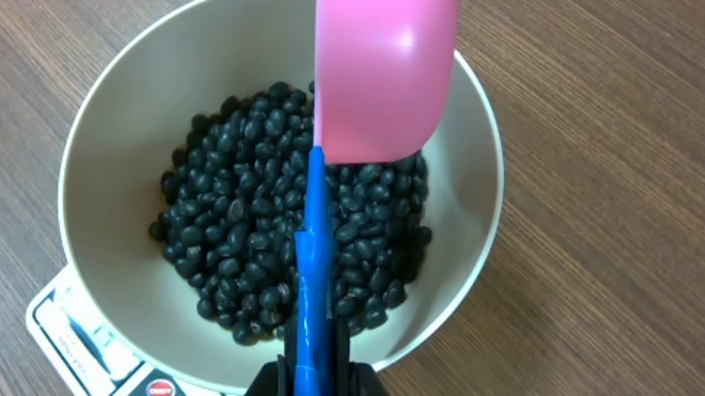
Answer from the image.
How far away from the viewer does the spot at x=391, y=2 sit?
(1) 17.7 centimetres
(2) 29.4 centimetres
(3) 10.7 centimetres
3
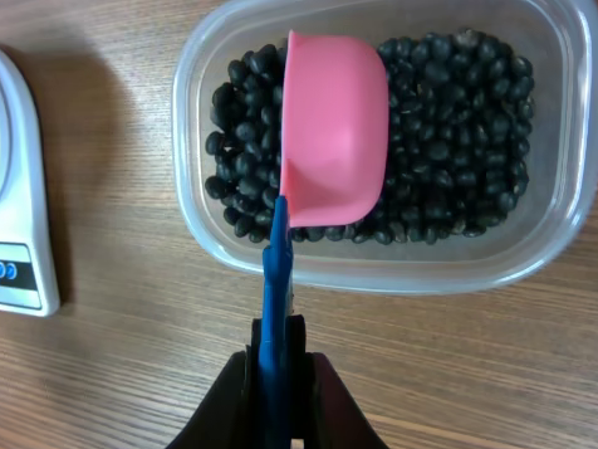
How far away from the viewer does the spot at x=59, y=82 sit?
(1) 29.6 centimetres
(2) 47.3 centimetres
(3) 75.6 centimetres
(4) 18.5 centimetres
1
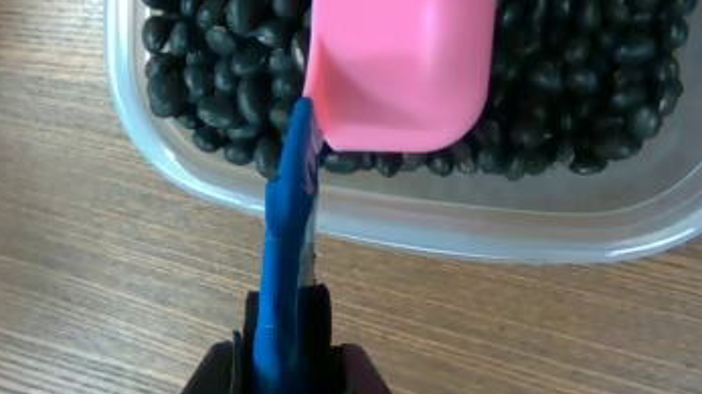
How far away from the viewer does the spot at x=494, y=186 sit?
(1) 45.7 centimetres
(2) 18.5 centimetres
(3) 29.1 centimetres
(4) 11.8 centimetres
2
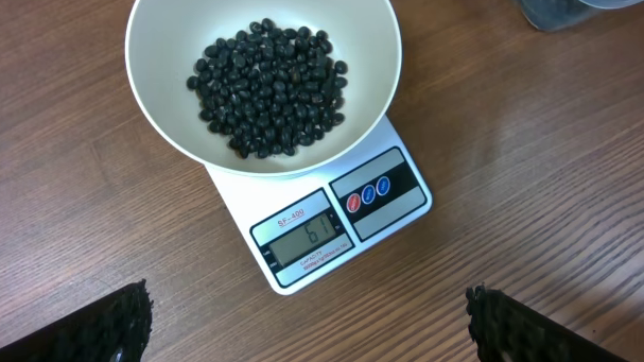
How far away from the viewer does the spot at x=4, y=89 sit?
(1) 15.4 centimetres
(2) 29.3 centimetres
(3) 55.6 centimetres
2
